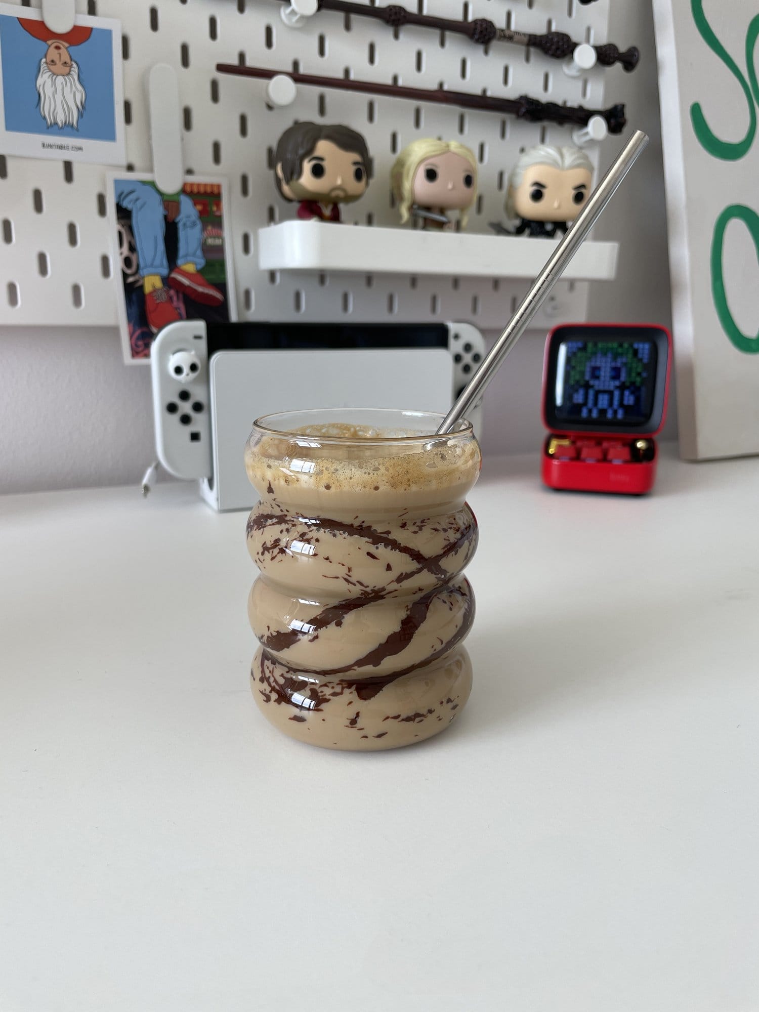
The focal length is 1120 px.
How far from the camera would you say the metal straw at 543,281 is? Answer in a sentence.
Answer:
The camera sees the metal straw at 543,281 at a depth of 0.447m.
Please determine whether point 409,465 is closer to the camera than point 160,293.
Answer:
yes
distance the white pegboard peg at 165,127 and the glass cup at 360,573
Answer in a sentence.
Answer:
In the real scene, the white pegboard peg at 165,127 and the glass cup at 360,573 are separated by 0.422m, point to point.
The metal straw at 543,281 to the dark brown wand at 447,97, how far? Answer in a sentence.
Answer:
Going straight from the metal straw at 543,281 to the dark brown wand at 447,97 covers 0.396m.
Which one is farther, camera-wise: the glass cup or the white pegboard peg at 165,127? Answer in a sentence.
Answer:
Comparing the white pegboard peg at 165,127 and the glass cup, the more distant object is the white pegboard peg.
